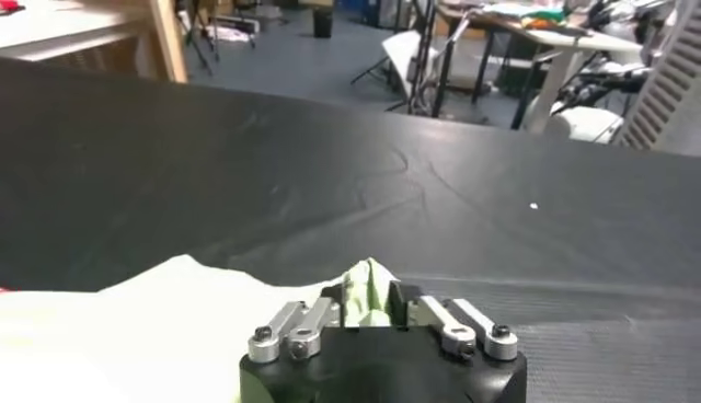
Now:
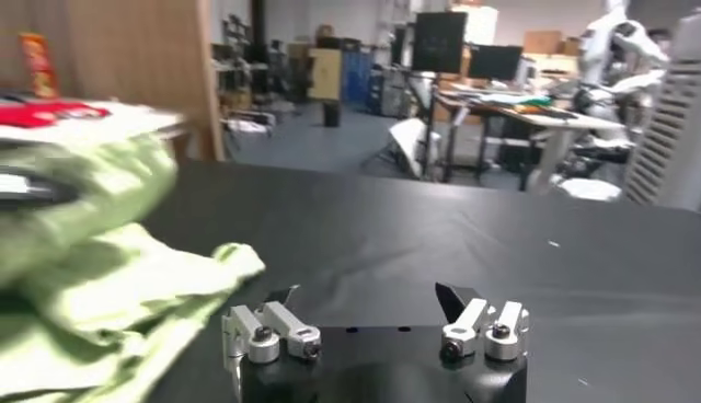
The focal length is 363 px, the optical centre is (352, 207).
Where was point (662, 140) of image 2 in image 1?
[683, 66]
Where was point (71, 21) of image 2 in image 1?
out of view
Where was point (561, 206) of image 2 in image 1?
[552, 151]
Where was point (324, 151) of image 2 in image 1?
[312, 66]
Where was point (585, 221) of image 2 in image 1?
[580, 173]
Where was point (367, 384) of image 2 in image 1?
on the gripper
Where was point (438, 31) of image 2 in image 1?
out of view
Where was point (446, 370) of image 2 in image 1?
on the gripper
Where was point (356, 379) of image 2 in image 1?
on the gripper
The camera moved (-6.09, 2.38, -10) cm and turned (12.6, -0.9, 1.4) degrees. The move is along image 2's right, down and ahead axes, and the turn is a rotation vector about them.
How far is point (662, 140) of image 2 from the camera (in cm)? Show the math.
Match in image 1: (683, 66)
Lens distortion: small
Corrected for the turn = (683, 66) rotated by (-12.6, 0.9, -1.4) degrees = (671, 143)
Parallax in x = 671 - 662 = 9 px, too small to triangulate
Estimated depth ≈ 93.2 cm
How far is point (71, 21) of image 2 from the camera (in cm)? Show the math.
Match in image 1: out of view, so can't triangulate
Estimated depth ≈ 129.2 cm
